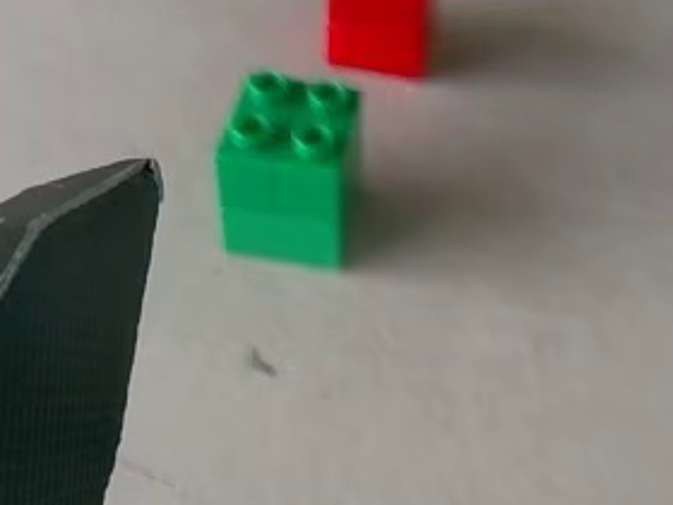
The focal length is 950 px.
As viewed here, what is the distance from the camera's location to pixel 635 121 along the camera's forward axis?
27.8 cm

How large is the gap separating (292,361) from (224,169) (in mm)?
48

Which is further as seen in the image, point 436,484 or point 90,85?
point 90,85

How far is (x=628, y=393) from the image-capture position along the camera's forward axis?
22.1cm

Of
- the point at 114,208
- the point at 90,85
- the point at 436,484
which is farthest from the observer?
the point at 90,85

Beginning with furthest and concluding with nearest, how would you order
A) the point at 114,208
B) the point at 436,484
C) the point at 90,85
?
the point at 90,85 → the point at 436,484 → the point at 114,208

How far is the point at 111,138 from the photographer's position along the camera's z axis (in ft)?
0.897

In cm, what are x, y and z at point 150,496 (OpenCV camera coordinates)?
(-3.8, 4.9, 20.5)

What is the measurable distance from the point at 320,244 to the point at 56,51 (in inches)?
4.68

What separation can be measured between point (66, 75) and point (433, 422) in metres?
0.157

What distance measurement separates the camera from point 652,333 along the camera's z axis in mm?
231

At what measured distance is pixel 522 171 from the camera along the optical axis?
26.5 cm

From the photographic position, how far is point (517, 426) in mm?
215

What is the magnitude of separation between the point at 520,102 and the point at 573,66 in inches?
1.00

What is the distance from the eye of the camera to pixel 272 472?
208mm

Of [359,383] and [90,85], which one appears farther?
[90,85]

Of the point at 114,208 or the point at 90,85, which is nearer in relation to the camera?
the point at 114,208

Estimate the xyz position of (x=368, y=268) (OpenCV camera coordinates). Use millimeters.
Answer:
(8, 4, 244)

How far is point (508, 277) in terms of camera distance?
0.242 metres

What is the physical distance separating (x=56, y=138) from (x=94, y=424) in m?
0.201

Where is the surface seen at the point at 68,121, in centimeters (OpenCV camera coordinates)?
(-7.7, -3.8, 27.8)

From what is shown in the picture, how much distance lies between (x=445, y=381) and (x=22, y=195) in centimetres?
15.1

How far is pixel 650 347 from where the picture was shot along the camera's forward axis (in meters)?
0.228
